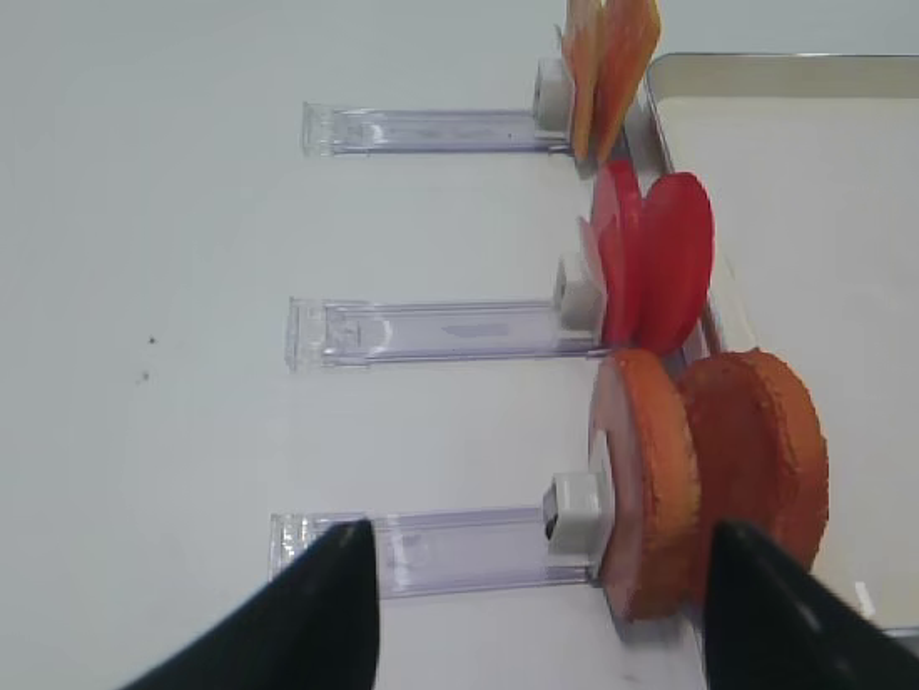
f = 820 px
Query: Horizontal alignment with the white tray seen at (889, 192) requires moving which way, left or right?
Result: Right.
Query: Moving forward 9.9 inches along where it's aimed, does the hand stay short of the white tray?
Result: Yes.
